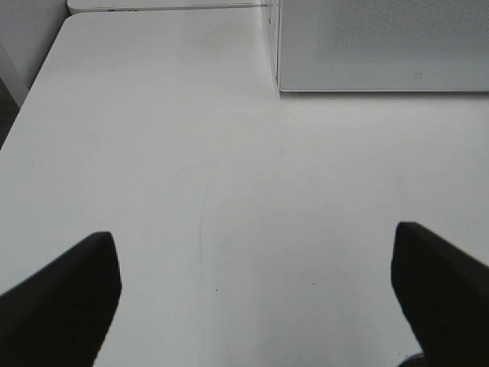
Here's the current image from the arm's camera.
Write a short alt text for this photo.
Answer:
A mostly bare pale surface with a grey boxy object at the top right and dark gripper fingers at the lower left and right.
Q: how far are the fingertips from the spot at (395, 36), in centimeters? Digits only.
Answer:
41.7
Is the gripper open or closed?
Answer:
It is open.
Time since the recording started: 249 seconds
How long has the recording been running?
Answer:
249 seconds
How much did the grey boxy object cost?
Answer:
I can't tell what the grey object cost from a photo.
